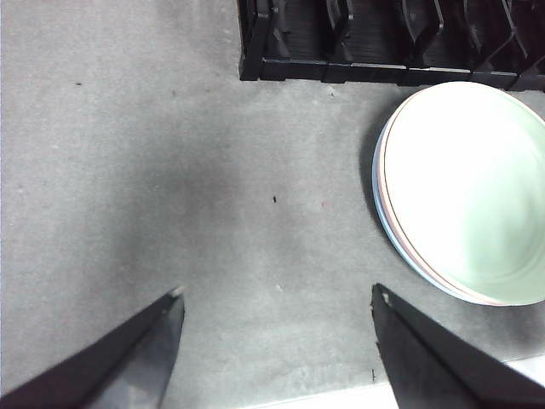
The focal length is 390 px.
How far ahead, along the approach direction, is the rack at pixel (400, 42) from the gripper fingers, in inches?
Around 12in.
In this camera frame, is the rack at pixel (400, 42) above or below where the gripper is pointing, i.e. should it move up or down?
Up.
You're trying to reach the rack at pixel (400, 42). Move left or right?
Right.
